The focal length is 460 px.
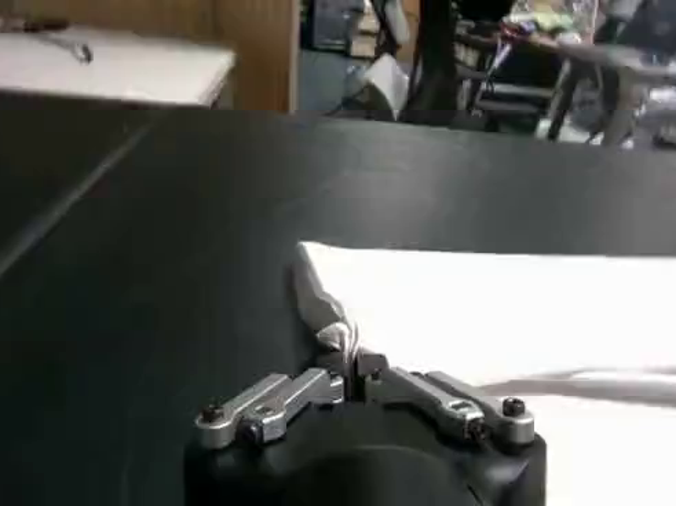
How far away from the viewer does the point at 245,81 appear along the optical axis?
1.118m

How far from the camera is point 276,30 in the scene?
0.998m

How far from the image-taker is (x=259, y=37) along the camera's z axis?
1.034 metres

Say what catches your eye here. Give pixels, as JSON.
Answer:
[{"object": "T-shirt", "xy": [551, 310]}]

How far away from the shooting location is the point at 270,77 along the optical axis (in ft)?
3.510

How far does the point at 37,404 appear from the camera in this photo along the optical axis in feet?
0.627

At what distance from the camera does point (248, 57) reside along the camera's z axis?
1075 mm
